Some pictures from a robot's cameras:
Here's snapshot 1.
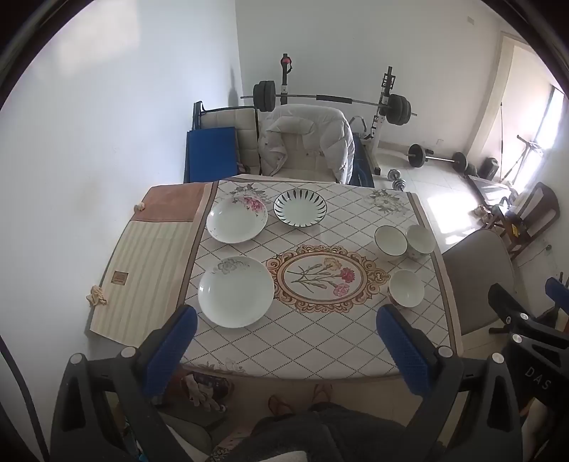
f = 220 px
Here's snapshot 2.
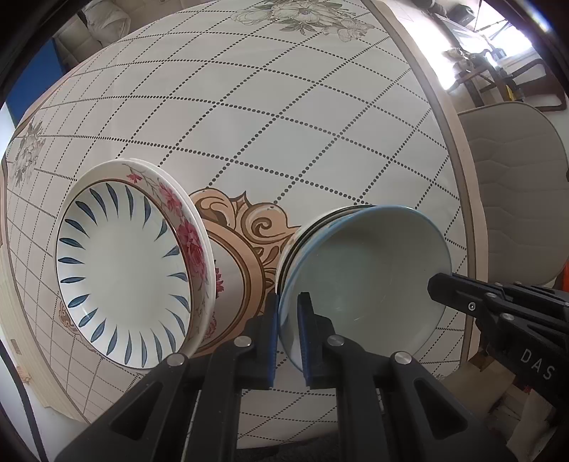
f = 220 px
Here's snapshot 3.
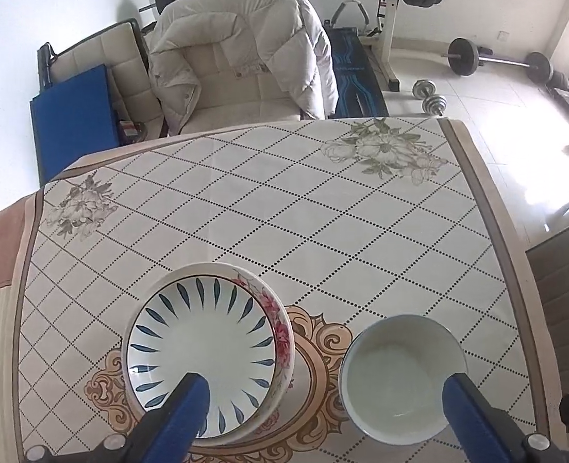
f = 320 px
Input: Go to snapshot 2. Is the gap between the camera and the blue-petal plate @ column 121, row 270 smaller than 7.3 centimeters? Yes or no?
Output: No.
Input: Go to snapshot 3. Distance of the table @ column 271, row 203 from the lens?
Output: 44.9 centimeters.
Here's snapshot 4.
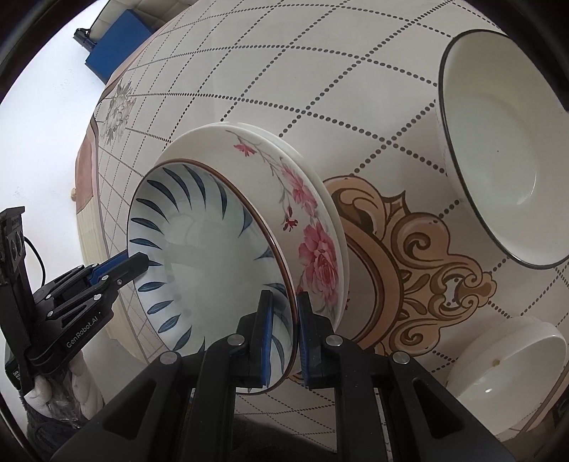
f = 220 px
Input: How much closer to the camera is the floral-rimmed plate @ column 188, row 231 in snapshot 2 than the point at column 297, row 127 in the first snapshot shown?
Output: 99.5 centimeters.
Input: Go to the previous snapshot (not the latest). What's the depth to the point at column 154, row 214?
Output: 46.7 centimeters.
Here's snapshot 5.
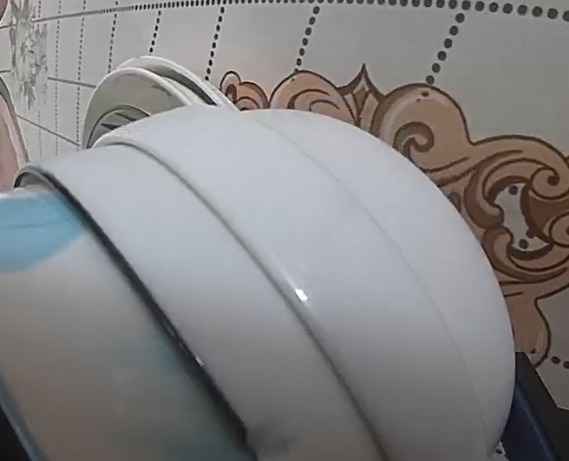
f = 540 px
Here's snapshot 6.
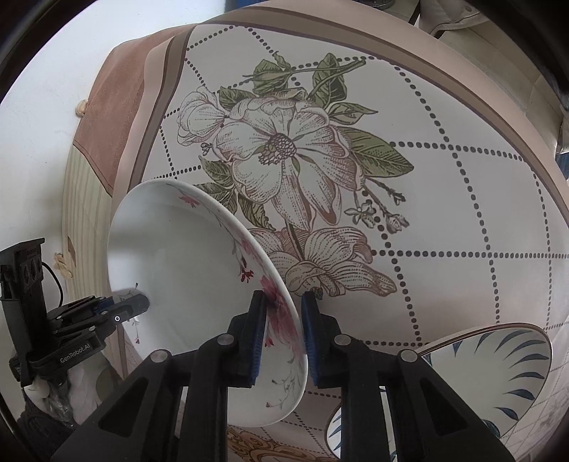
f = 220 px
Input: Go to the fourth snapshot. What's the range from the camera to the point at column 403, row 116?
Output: 10.9 centimeters.
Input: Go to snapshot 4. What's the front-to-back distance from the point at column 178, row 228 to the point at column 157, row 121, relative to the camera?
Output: 4.5 centimeters.
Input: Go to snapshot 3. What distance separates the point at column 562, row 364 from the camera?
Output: 39.4 centimeters.
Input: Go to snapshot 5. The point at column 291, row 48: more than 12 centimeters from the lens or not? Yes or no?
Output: Yes.
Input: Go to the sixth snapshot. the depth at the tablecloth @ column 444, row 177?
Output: 8.8 centimeters.
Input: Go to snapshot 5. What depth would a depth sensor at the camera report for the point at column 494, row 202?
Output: 16.8 centimeters.
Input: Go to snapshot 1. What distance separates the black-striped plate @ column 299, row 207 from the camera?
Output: 76.8 centimeters.
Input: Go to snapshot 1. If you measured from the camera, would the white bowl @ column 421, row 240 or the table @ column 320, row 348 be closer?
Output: The table.
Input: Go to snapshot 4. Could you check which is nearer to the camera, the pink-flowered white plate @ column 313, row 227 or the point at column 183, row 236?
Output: The pink-flowered white plate @ column 313, row 227.
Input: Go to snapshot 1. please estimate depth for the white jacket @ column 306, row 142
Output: 122.4 centimeters.
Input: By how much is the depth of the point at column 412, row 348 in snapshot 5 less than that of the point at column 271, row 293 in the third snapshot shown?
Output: 27.0 centimeters.
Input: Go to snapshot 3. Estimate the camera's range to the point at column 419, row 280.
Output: 36.9 centimeters.
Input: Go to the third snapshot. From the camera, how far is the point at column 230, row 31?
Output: 81.8 centimeters.
